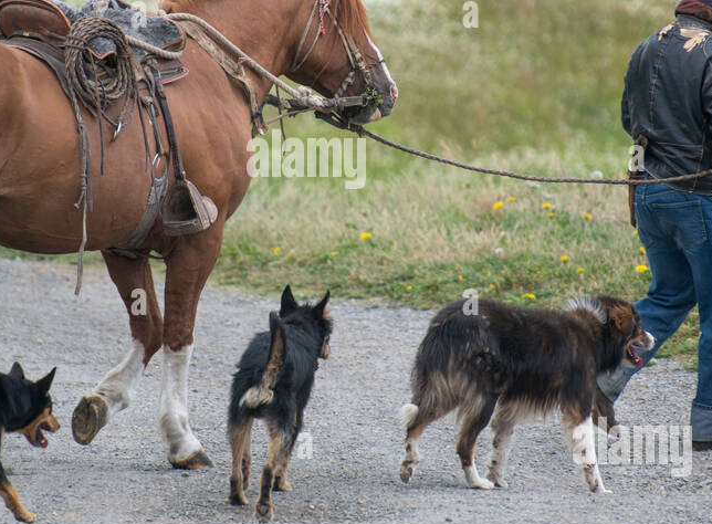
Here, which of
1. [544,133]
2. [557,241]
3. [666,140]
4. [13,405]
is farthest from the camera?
[544,133]

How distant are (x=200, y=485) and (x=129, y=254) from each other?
5.60ft

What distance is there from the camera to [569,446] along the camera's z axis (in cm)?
1349

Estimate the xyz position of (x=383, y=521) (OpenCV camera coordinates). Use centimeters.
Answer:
(12, 116, 1222)

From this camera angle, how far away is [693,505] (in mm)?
12828

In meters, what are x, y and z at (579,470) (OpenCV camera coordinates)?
(1.17, 1.09, 14.39)

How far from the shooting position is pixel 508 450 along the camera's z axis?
1376cm

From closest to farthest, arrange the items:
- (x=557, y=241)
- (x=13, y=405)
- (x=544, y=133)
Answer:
(x=13, y=405), (x=557, y=241), (x=544, y=133)

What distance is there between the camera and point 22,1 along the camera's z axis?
13404mm

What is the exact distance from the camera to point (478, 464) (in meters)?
14.5

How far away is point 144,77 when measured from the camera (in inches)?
532

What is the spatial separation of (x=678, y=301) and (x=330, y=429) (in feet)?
7.04

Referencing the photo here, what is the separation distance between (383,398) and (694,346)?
2.64 meters

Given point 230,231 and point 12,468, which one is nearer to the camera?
point 12,468

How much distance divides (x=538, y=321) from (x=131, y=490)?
218cm

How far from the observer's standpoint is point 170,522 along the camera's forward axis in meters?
12.0

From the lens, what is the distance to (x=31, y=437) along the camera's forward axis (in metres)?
12.3

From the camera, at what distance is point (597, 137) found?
151 feet

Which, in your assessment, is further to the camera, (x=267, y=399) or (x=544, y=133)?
(x=544, y=133)

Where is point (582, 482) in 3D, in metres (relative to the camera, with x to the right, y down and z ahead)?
(1.14, 1.11, 13.82)

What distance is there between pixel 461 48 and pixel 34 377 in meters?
35.3

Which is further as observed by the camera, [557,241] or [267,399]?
[557,241]

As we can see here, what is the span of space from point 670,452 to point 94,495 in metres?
3.34
